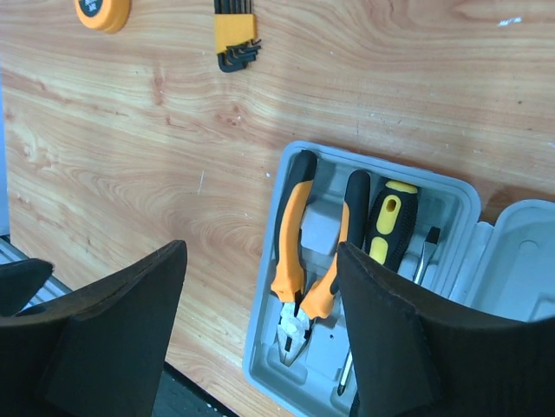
- Which direction, left or right, do you sweep the orange round tape measure to get it farther from the gripper, as the camera sees it?
= left
- Swiping the orange round tape measure away from the gripper: right or left, from the camera's view?
= left
